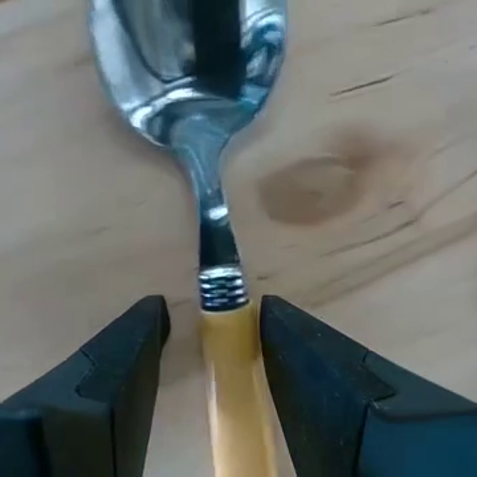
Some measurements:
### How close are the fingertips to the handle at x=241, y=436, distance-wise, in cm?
2.9

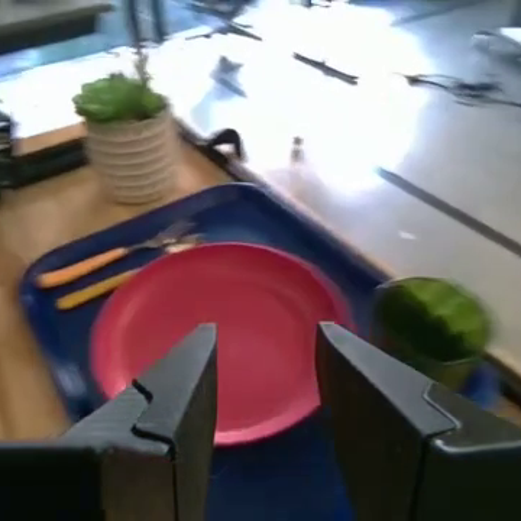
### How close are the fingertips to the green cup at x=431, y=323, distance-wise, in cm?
33.3

